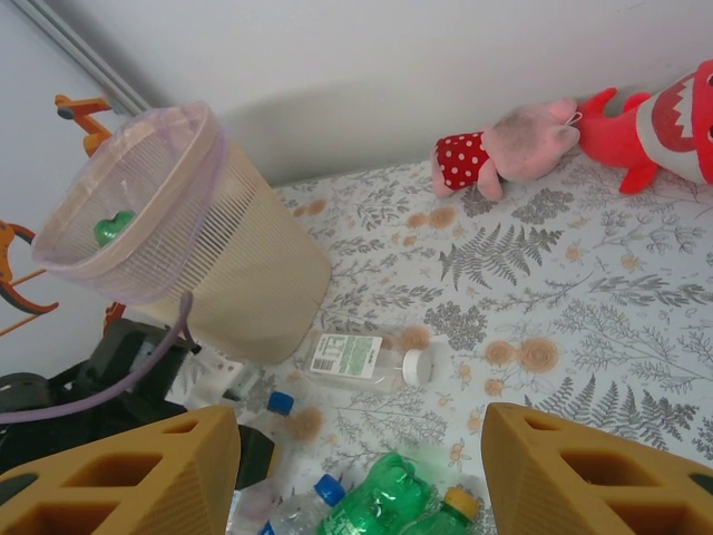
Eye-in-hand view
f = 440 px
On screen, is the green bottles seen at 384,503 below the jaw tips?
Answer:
yes
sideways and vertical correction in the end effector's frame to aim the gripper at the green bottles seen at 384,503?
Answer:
2.5 centimeters right, 30.3 centimeters down
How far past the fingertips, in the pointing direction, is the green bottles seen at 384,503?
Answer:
19.7 centimeters
